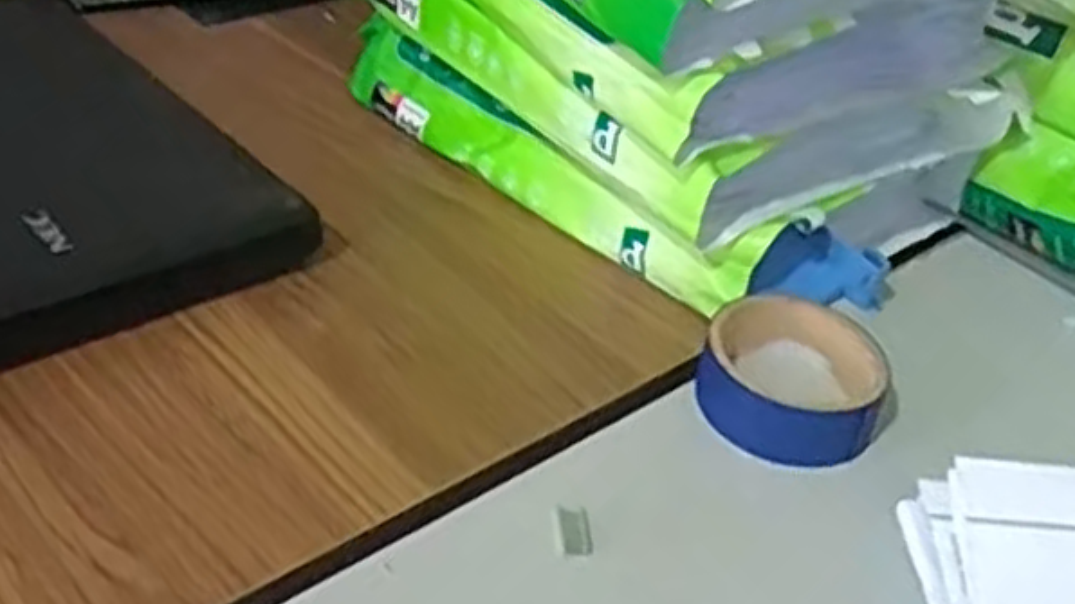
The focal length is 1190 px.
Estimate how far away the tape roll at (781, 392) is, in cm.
56.2
